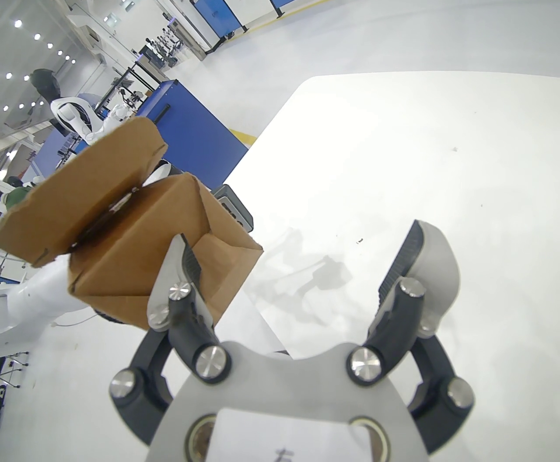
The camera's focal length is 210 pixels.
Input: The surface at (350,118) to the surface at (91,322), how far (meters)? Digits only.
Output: 2.944
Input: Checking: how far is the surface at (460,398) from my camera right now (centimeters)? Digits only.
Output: 5.7
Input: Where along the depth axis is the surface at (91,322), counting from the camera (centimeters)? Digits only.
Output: 200.2
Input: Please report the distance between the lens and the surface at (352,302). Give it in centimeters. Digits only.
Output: 30.3
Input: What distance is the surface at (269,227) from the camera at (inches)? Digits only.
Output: 18.0
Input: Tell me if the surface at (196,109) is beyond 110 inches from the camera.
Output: no
